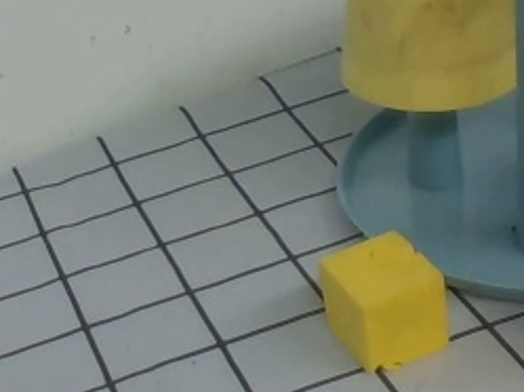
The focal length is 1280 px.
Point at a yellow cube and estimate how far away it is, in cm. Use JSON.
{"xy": [381, 289], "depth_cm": 47.4}
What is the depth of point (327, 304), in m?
0.503
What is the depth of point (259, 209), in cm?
59.7
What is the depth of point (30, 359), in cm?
53.1
